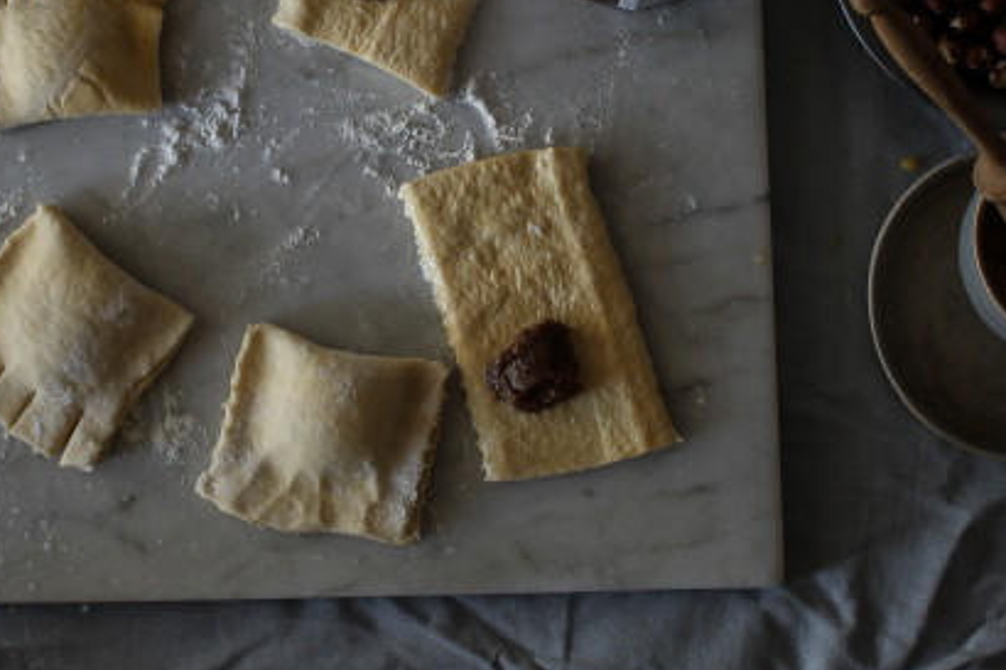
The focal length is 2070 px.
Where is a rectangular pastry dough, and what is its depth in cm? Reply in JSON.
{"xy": [523, 283], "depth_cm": 78.3}
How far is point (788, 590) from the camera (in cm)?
78.9
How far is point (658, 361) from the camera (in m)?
0.79
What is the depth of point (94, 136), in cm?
79.9
